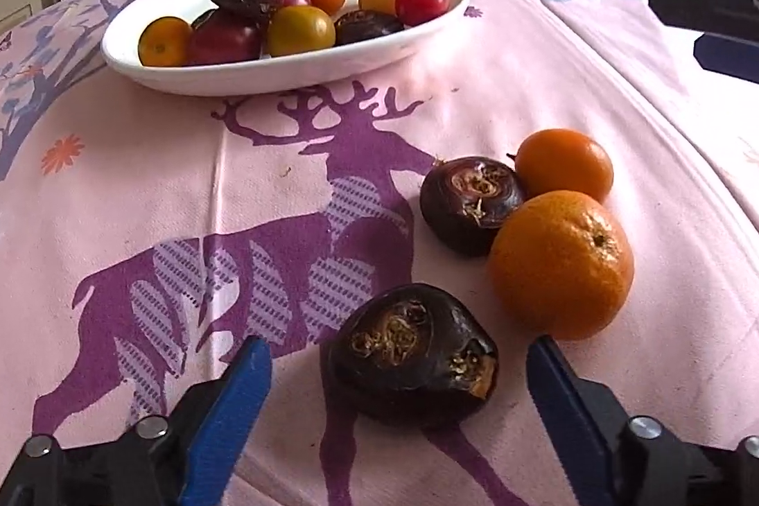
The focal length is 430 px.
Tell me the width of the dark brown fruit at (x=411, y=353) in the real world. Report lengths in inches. around 1.7 in
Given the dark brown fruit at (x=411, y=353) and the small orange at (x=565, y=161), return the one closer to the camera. the dark brown fruit
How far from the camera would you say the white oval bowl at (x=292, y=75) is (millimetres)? around 187 mm
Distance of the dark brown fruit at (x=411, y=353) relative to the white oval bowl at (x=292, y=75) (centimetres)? around 14.2 cm
